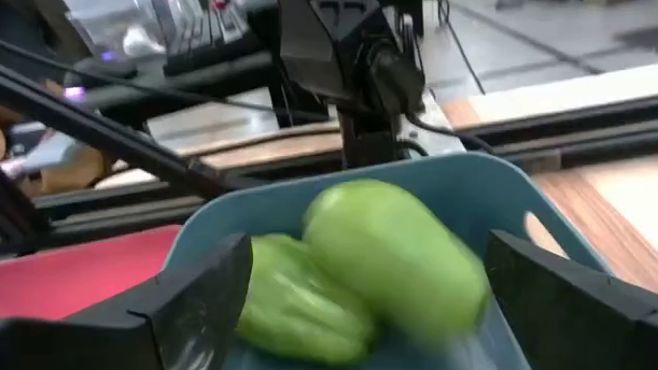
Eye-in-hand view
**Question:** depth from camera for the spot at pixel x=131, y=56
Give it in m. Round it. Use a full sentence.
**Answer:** Seen from the camera, the spot at pixel x=131, y=56 lies at a depth of 0.66m.

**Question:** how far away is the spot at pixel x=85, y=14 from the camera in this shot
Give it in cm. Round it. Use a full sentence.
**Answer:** Looking through the camera, the spot at pixel x=85, y=14 is about 63cm away.

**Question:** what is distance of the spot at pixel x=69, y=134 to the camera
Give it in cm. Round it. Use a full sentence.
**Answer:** The estimated depth of the spot at pixel x=69, y=134 from the camera is 28cm.

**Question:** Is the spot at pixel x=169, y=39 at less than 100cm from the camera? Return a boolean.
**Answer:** true

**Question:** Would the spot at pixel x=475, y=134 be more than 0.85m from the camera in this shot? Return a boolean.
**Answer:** false

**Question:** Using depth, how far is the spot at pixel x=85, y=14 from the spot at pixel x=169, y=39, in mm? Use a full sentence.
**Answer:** The spot at pixel x=85, y=14 and the spot at pixel x=169, y=39 are 138mm apart.

